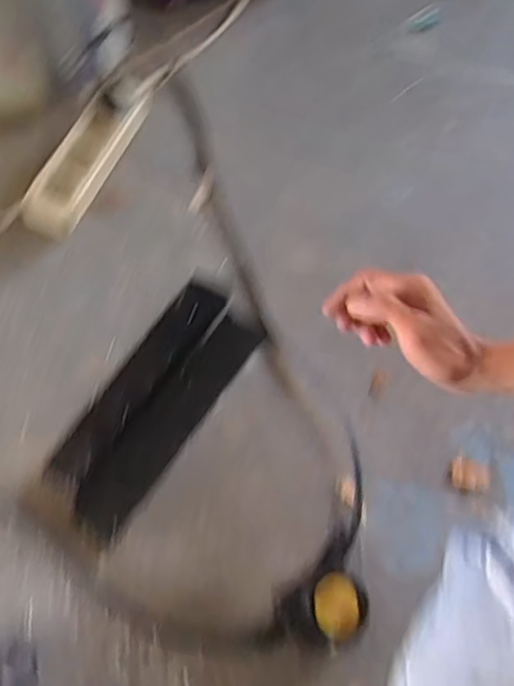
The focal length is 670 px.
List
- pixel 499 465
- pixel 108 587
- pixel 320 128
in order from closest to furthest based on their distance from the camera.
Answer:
pixel 108 587 < pixel 499 465 < pixel 320 128

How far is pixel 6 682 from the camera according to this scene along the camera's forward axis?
502mm

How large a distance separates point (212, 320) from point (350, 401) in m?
0.158

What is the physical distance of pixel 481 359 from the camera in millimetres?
531

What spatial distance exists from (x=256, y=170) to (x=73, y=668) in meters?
0.531

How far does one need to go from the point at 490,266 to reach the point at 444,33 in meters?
0.321

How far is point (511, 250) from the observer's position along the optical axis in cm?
78.3

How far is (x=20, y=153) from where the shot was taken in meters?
0.864

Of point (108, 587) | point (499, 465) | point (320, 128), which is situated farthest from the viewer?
point (320, 128)

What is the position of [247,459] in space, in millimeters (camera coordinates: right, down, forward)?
(-9, 107, 633)

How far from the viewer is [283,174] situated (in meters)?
0.775

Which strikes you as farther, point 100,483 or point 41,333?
point 41,333

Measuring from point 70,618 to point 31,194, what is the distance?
432mm

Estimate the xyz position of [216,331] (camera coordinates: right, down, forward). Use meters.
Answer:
(-0.041, -0.012, 0.675)

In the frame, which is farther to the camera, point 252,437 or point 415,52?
point 415,52

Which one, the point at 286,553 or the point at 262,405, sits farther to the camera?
the point at 262,405

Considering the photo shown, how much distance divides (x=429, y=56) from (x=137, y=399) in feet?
1.927

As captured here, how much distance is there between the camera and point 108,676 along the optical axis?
0.552m

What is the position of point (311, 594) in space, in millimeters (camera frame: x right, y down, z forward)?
(42, 197, 552)

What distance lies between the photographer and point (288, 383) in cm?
68.0

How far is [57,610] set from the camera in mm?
570

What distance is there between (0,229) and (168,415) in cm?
28.8

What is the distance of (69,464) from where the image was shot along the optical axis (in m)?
0.613
